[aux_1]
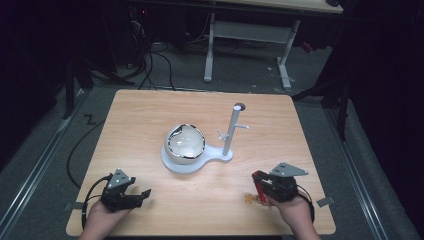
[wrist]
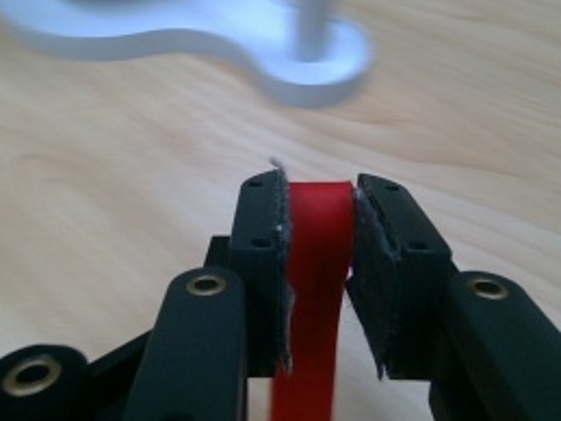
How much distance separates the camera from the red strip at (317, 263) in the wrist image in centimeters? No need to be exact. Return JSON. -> {"answer_cm": 10}
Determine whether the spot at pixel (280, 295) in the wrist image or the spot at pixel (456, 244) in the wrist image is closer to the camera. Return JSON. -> {"answer": "spot at pixel (280, 295) in the wrist image"}
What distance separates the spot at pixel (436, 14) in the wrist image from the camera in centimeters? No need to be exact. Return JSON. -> {"answer_cm": 27}
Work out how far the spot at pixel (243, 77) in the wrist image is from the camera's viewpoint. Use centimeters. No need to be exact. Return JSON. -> {"answer_cm": 24}
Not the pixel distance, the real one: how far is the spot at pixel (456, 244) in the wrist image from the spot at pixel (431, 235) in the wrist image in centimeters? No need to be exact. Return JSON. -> {"answer_cm": 12}
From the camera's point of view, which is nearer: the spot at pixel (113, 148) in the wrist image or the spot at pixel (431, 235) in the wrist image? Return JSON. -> {"answer": "spot at pixel (431, 235) in the wrist image"}
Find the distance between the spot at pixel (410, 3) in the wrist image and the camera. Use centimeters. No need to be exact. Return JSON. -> {"answer_cm": 28}
